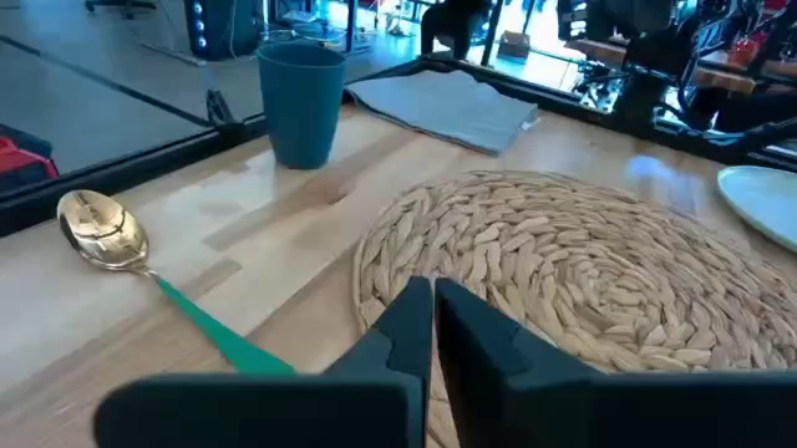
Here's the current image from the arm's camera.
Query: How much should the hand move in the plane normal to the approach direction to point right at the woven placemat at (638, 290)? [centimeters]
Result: right 16.2, down 8.8
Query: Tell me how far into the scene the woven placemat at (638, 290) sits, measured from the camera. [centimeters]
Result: 29.3
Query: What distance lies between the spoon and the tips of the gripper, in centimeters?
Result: 25.5
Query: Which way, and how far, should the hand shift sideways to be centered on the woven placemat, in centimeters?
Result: right 16.2
